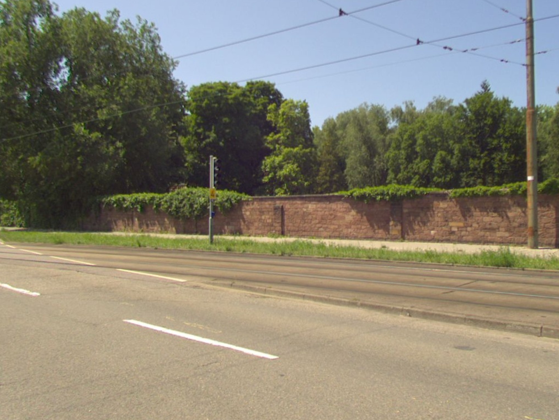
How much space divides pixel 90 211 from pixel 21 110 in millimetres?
13046

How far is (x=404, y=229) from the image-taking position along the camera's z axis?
73.7ft

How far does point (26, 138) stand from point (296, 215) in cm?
2641

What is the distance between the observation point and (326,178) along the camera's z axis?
79.1 metres

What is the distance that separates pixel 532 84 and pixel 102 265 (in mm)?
14967

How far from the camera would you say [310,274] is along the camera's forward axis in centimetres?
1293

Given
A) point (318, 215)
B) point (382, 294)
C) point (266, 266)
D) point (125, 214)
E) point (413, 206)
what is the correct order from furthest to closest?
point (125, 214), point (318, 215), point (413, 206), point (266, 266), point (382, 294)

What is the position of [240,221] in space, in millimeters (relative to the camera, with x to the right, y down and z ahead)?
(-2054, 578, 29453)

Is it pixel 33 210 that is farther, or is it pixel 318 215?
pixel 33 210

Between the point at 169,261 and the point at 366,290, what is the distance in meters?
8.78

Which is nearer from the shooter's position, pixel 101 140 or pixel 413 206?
pixel 413 206

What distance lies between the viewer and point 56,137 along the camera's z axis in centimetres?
4121

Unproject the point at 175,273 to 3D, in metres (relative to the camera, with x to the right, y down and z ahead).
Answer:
(-2.56, 1.53, 13.74)

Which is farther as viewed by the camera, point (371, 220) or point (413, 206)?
point (371, 220)

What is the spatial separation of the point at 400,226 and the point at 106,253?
38.3 ft

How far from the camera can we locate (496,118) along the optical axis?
66.7 meters

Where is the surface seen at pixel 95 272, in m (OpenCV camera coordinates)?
(-4.61, 1.54, 14.05)

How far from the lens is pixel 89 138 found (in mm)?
39295

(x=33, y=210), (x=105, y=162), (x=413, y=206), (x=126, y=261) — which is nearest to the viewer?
(x=126, y=261)

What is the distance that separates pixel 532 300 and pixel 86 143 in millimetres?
36218

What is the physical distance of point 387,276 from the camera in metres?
12.9

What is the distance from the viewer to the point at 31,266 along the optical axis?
635 inches

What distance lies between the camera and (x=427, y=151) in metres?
68.8
